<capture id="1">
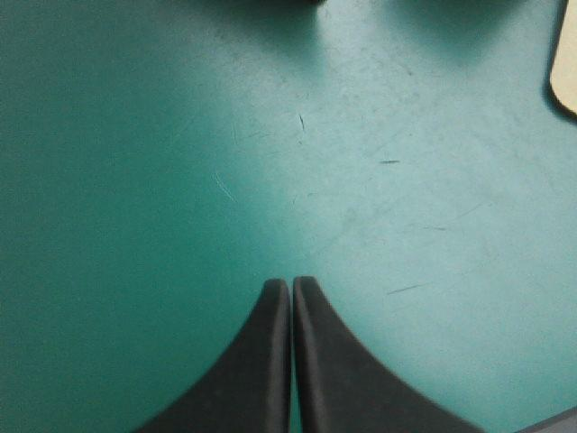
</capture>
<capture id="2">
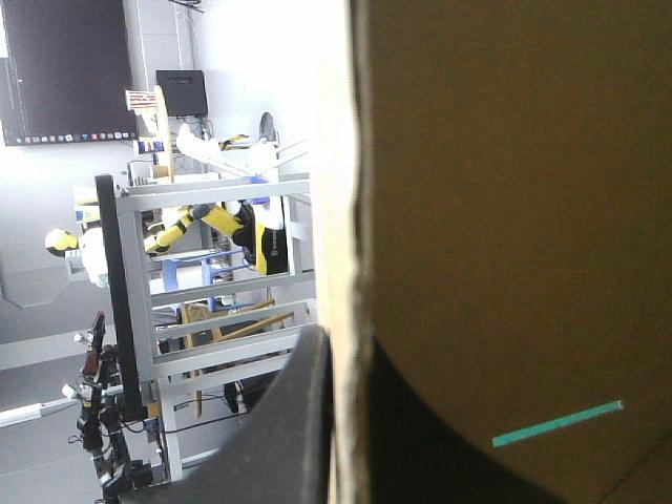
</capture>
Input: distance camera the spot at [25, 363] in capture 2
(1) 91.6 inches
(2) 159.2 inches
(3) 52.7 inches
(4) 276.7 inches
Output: 2
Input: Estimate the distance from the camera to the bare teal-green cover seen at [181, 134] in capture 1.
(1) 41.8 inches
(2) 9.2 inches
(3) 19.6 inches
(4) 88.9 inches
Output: 2
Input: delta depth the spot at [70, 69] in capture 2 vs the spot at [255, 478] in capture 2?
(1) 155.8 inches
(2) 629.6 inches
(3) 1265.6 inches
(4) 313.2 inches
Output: 1
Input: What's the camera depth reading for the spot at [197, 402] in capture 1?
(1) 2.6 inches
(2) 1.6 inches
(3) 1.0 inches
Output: 1
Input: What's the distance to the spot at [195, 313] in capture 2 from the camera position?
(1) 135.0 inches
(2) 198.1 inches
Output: 1
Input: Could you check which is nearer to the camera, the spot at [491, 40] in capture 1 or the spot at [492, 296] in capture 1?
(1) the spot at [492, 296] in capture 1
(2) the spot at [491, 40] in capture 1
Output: 1
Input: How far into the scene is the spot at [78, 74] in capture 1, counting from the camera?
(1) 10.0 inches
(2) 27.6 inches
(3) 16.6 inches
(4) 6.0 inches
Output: 1
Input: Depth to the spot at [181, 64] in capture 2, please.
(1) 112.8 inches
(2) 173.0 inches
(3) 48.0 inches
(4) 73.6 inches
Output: 2
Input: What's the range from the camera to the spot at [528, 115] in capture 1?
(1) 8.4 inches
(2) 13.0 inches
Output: 1
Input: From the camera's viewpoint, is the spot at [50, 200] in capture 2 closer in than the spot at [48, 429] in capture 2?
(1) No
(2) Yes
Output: 1
